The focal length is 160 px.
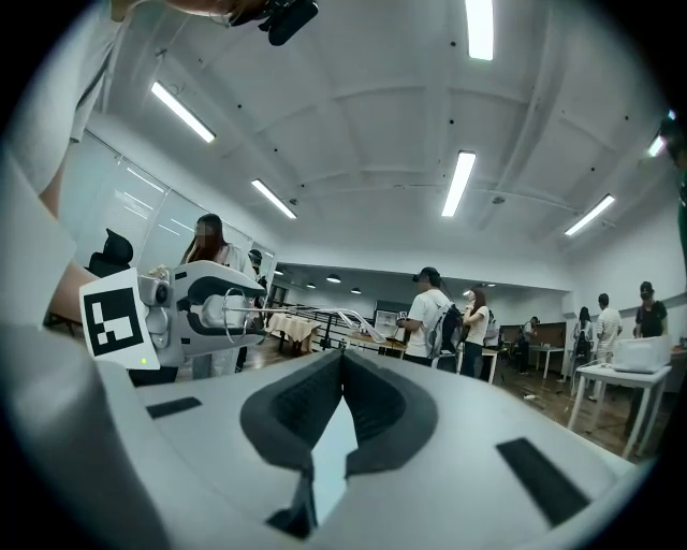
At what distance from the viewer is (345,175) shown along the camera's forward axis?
3.16 metres

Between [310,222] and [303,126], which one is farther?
[310,222]

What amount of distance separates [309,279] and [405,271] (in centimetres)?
338.7

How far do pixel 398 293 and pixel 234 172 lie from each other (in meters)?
5.82

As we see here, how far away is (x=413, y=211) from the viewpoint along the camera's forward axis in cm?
368.6

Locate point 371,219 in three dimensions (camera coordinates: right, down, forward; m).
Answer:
(0.821, -1.506, 4.437)

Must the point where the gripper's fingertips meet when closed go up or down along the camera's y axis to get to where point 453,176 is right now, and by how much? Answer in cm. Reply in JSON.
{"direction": "up", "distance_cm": 121.1}

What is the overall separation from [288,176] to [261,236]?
7.154ft

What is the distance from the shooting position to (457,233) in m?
3.49

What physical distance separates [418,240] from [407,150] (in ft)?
7.29

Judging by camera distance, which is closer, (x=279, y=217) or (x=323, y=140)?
(x=323, y=140)

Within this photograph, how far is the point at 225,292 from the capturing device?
17.9cm

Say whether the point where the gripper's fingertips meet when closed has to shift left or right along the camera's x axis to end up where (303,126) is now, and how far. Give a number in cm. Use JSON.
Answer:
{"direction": "left", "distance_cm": 66.7}

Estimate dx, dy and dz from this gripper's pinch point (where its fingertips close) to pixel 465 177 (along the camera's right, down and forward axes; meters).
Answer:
(1.463, -1.184, 1.391)

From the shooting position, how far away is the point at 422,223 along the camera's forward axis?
3.89 m

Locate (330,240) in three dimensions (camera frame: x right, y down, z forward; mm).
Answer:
(-393, -994, 4859)

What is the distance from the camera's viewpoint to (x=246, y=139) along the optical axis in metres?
2.36

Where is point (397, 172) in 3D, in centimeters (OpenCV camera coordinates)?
(106.3, -195.1, 277.4)

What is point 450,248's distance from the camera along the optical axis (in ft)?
11.70

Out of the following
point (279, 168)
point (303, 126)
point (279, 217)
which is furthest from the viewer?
point (279, 217)

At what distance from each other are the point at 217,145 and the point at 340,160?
2760mm

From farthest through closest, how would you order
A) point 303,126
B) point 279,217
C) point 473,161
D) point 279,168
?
1. point 279,217
2. point 279,168
3. point 303,126
4. point 473,161

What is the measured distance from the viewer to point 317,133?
2285 mm

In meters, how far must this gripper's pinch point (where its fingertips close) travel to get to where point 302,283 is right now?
5.99

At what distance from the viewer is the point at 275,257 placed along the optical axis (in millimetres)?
5311

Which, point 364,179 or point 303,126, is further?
point 364,179

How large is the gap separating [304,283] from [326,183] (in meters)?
3.60
